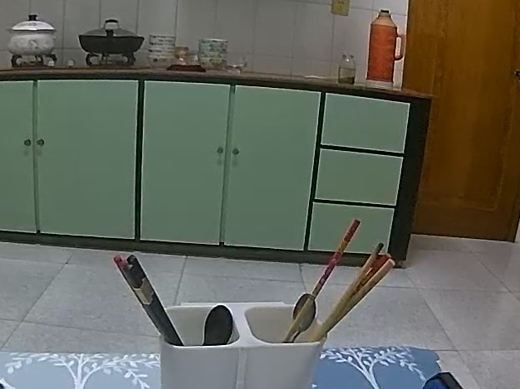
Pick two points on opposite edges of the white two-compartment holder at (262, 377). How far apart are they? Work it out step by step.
Physical size: about 13.9 cm
Opposite edges: (161, 374), (313, 371)
Apparent size = sqrt((313 - 161)^2 + (374 - 371)^2) = 152 px
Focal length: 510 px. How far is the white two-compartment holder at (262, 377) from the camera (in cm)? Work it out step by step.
Distance = focal length * physical size / apparent size = 510 * 13.9 / 152 = 46.6 cm
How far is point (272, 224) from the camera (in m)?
2.173
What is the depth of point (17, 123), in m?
2.068
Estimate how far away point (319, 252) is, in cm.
220.7
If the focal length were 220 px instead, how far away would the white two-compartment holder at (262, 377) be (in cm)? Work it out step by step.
Distance = focal length * physical size / apparent size = 220 * 13.9 / 152 = 20.1 cm
